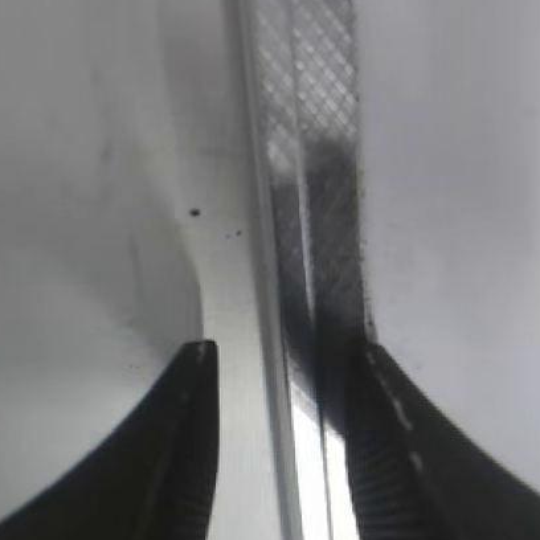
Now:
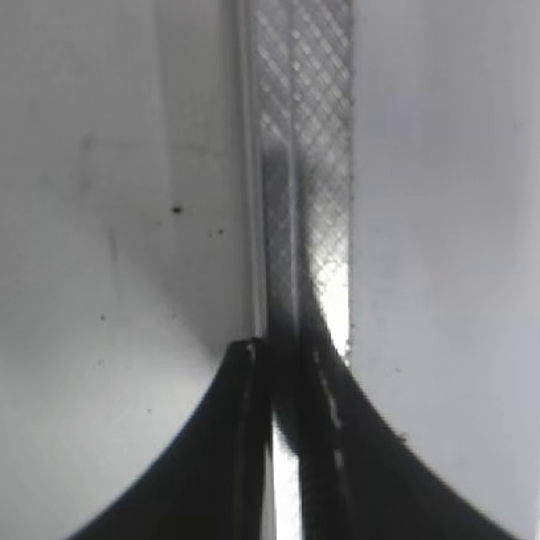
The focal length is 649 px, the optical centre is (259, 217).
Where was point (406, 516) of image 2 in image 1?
on the gripper
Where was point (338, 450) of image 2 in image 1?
on the gripper
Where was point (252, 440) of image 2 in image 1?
on the gripper
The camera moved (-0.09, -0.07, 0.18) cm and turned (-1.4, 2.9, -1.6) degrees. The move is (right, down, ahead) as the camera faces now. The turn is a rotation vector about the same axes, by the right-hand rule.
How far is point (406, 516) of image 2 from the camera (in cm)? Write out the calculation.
Same point in image 1: it moves with the camera, so can't triangulate
Estimated depth ≈ 6.7 cm
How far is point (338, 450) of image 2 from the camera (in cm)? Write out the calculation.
Same point in image 1: it moves with the camera, so can't triangulate
Estimated depth ≈ 8.1 cm
